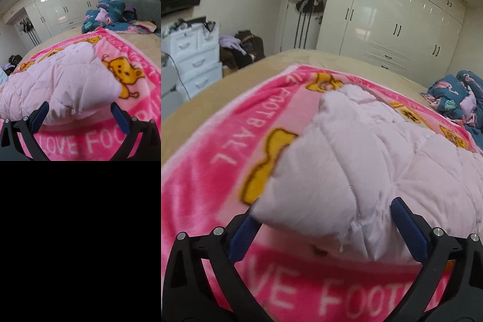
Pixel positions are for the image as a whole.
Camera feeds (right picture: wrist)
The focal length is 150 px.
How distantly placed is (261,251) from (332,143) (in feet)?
0.482

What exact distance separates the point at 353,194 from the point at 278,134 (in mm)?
232

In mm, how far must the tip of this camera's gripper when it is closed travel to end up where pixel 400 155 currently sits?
93

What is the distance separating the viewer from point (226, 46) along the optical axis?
93.9 centimetres

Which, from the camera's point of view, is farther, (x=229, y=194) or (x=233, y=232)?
(x=229, y=194)

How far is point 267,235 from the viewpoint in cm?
16.2

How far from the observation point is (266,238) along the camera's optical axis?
159 mm

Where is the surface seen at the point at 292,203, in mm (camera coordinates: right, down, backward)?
(-18, 26, -87)

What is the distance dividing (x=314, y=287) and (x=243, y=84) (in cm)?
60.2

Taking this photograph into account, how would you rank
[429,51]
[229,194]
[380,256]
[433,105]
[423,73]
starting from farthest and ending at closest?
[423,73] > [429,51] > [433,105] > [229,194] > [380,256]

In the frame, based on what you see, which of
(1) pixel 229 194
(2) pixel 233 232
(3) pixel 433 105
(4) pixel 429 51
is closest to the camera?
(2) pixel 233 232

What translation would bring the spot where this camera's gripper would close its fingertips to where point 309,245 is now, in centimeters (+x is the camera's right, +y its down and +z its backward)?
(-2.0, 7.0, -3.3)

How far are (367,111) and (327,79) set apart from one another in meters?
0.382

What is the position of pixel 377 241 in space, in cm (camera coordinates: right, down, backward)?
(4.0, 5.9, -9.5)

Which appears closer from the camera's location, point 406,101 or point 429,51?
point 406,101

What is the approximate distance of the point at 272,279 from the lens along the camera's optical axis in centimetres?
12.4

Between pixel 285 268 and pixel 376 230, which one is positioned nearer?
pixel 376 230

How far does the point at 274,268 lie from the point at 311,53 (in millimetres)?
1430

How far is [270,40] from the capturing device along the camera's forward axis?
2.258 metres

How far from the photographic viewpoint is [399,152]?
15.6 centimetres

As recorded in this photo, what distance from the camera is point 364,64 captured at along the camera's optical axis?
1.210 meters

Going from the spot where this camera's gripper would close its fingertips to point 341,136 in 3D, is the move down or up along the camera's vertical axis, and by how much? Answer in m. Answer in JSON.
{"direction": "up", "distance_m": 0.050}

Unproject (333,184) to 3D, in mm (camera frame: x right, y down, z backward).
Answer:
(7, 14, -91)

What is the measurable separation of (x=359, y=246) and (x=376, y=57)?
2774 millimetres

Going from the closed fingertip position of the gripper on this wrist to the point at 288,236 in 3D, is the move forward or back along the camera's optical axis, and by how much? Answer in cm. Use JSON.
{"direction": "forward", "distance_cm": 3.7}

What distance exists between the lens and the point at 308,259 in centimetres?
15.1

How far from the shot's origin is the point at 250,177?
21.3 cm
